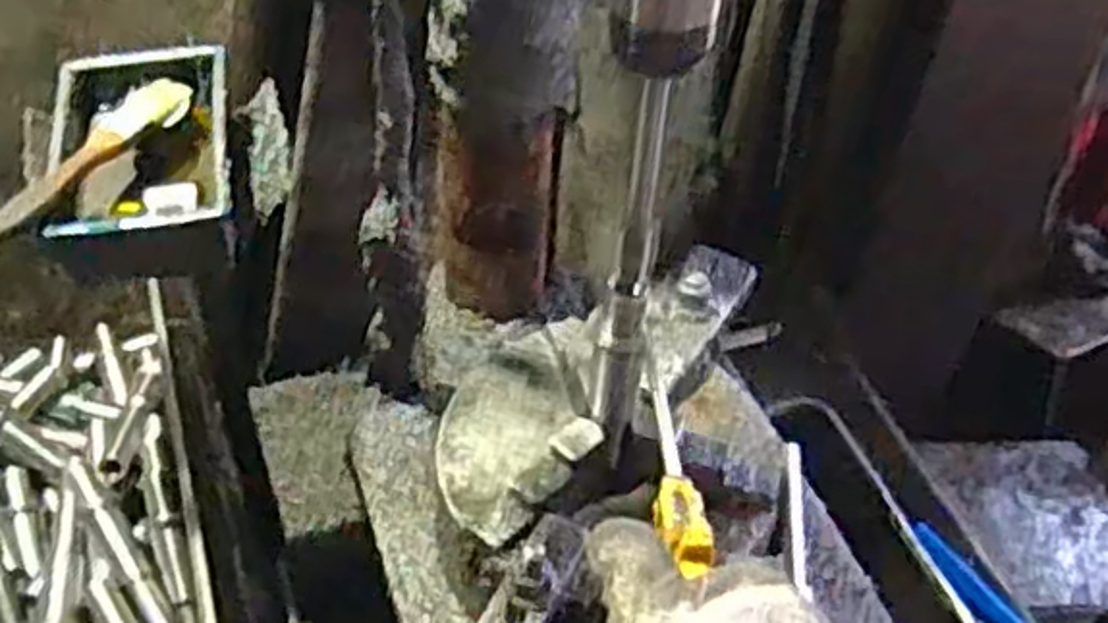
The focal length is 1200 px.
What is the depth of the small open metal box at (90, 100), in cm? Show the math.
Edge pixels: (135, 50), (135, 231)
Physical size ~ 10.3 cm
Size in pixels = 231 - 50 = 181 px
Distance from the camera = focal length * physical size / size in pixels = 1200 * 10.3 / 181 = 68.3 cm
